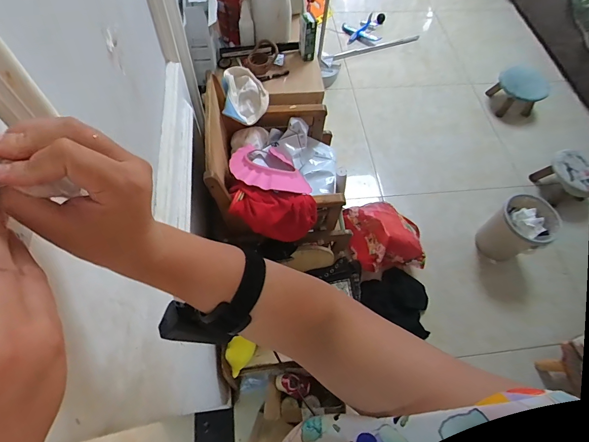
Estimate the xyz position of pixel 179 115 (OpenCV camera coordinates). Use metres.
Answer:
(-0.277, -0.256, 0.801)

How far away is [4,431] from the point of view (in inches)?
5.66

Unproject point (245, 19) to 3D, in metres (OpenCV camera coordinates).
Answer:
(-0.162, -0.665, 1.095)

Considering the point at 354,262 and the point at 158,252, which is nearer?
the point at 158,252

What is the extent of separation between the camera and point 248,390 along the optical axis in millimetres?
1264

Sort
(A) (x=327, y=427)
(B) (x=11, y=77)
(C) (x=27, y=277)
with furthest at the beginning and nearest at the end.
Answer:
(A) (x=327, y=427), (B) (x=11, y=77), (C) (x=27, y=277)

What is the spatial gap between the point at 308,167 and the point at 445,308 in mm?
890

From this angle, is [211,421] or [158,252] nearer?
[158,252]

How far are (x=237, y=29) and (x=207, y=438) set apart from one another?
143.4 cm

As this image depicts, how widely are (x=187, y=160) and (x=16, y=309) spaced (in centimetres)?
64.0

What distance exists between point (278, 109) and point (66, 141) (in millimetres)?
982

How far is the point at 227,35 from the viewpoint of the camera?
3.781ft

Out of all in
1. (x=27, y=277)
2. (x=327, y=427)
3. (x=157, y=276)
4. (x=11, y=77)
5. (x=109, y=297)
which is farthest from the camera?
(x=109, y=297)

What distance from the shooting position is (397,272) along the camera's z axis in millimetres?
1482

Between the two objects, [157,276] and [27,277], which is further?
[157,276]

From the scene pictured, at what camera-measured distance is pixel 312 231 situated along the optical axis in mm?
1091

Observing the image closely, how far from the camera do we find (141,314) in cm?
42.7

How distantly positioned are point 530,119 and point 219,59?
2059 mm

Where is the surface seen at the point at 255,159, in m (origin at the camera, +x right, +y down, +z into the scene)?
(-0.122, -0.197, 1.050)

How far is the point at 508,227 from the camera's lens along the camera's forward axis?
4.566 ft

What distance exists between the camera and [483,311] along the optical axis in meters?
1.45

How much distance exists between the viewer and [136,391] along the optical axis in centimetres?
40.0

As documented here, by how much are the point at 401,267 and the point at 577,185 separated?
0.89m
